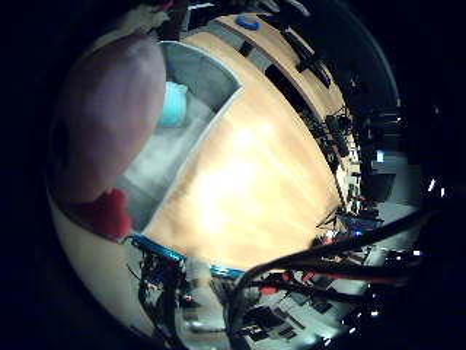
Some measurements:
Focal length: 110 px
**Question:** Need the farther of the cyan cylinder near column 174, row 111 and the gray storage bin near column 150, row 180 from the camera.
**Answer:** The gray storage bin.

